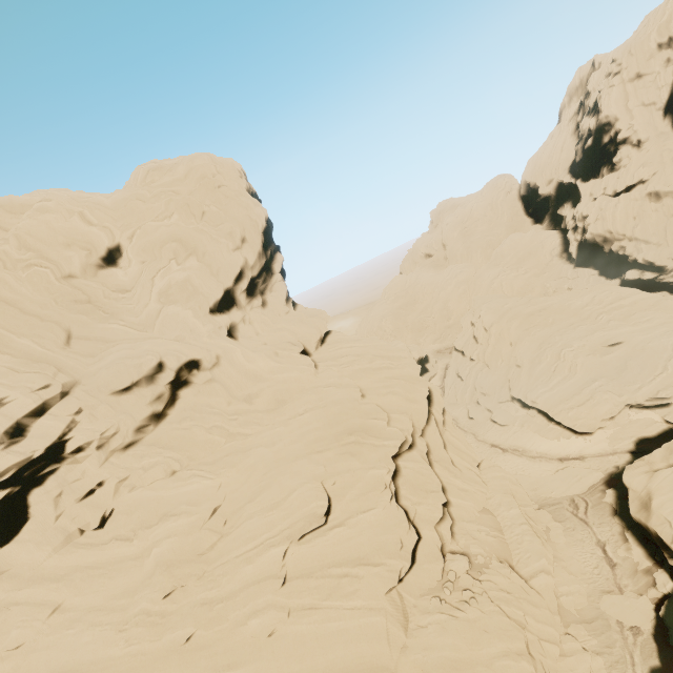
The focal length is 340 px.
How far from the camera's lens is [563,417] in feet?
120

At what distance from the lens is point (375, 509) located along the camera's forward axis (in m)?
19.1

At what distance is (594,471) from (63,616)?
4139 centimetres

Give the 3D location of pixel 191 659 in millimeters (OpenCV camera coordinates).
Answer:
(-6704, 14992, 15602)

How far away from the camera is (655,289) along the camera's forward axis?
57062 mm

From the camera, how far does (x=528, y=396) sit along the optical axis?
40062mm

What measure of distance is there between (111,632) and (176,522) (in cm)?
509

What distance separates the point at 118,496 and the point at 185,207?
21.5 metres

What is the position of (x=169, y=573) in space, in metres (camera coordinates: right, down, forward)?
(-8.85, 12.60, 17.88)

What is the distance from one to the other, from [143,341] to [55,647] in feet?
54.1

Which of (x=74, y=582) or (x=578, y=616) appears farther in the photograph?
(x=578, y=616)

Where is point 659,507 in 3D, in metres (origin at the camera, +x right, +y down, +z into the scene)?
(20.86, 11.02, 21.70)

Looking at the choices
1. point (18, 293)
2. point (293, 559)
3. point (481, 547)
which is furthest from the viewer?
point (18, 293)

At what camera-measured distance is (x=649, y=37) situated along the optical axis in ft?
152

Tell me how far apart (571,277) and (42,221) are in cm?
7978

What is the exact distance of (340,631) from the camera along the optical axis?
15.8 meters

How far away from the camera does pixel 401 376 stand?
1091 inches

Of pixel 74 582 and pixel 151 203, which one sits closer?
pixel 74 582

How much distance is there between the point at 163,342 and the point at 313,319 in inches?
519

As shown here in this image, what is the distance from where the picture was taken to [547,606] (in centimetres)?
1983

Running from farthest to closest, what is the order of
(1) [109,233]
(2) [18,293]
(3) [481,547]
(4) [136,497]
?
(1) [109,233], (2) [18,293], (3) [481,547], (4) [136,497]

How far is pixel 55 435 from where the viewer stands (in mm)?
19078
